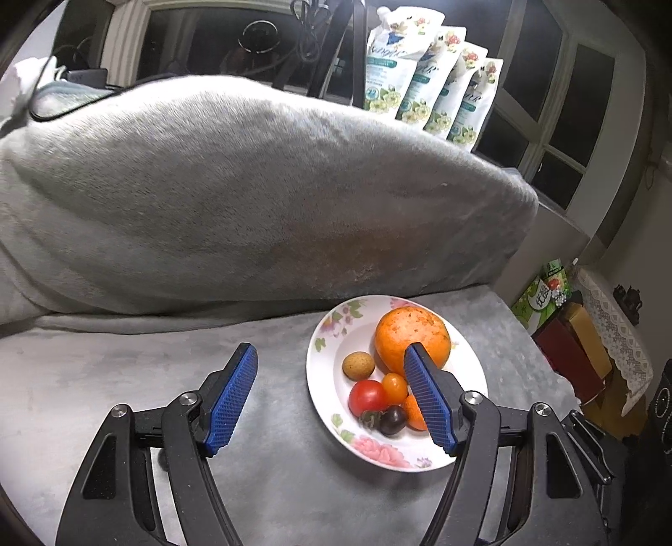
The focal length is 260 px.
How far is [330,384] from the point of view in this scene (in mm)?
194

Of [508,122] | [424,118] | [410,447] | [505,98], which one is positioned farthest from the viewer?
[508,122]

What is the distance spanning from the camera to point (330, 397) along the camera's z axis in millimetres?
183

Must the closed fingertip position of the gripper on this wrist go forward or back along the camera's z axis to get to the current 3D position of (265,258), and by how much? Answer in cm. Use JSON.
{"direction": "forward", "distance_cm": 5.9}

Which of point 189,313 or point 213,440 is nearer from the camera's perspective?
point 213,440

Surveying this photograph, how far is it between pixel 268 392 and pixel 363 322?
0.374 ft

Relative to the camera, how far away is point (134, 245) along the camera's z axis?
13.7cm

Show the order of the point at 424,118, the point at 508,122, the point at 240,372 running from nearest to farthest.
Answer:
the point at 240,372 → the point at 424,118 → the point at 508,122

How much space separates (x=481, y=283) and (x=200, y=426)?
17.97 inches

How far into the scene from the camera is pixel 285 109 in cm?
13.6

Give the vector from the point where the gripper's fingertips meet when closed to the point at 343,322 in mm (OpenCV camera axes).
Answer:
(12, 6, 110)

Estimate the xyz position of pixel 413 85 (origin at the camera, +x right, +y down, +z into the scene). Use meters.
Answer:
(0.134, -0.317, 0.319)

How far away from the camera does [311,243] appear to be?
197 millimetres

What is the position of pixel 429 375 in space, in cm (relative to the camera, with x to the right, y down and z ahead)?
(3.8, 3.8, 9.1)

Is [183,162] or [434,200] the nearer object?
[183,162]

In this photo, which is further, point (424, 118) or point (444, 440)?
point (424, 118)

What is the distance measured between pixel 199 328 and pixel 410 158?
0.240m

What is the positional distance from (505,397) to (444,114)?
45.0 centimetres

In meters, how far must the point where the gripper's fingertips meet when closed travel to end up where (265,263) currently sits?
0.092

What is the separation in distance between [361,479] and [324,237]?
19.3cm

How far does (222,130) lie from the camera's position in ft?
0.401

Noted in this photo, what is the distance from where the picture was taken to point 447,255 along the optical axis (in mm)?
303

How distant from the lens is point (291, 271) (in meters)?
0.210

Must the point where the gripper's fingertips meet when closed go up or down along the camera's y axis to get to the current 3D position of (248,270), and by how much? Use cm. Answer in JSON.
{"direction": "up", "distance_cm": 4.2}

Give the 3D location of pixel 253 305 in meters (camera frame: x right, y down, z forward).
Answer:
(-0.074, 0.025, 0.238)

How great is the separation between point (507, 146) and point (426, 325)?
1715 mm

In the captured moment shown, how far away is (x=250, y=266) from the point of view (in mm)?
188
